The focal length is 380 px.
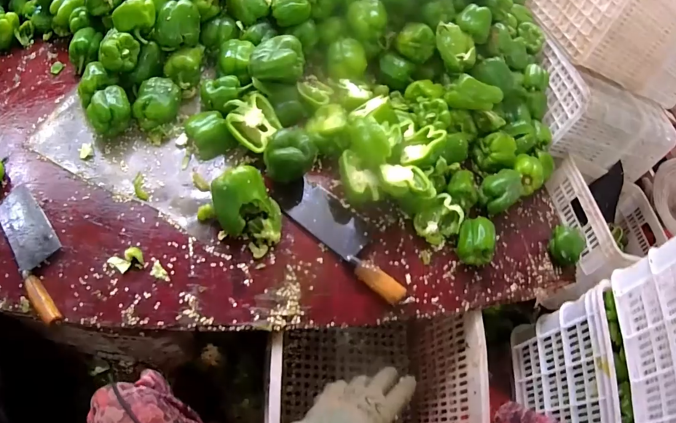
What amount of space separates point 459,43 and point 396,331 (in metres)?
0.672

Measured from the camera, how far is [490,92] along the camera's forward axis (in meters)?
0.704

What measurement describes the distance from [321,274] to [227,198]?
178 millimetres

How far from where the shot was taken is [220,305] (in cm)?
49.9

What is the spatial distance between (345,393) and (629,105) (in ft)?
3.425

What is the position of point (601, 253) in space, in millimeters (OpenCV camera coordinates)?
(627, 112, 744)

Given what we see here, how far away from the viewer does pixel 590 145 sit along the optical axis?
2.832 ft

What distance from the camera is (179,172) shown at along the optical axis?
0.580 meters

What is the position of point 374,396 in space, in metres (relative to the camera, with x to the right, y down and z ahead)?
(0.033, 0.189, 0.353)

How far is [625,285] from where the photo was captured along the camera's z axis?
1.661 feet

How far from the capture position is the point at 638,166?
980mm

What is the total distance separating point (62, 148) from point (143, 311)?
326 millimetres

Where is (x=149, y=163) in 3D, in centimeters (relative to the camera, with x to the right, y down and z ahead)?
(-31.6, -7.5, 57.0)

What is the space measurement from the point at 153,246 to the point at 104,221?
0.311 ft

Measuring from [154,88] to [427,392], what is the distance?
791 mm

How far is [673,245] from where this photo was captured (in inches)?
16.69

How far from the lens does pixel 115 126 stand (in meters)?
0.558

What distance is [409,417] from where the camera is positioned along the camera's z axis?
0.751m
